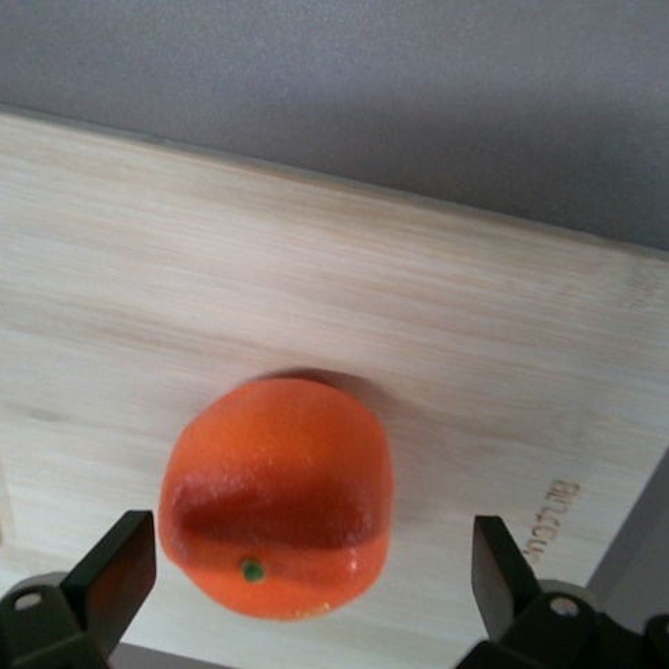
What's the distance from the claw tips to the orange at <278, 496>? 0.029 m
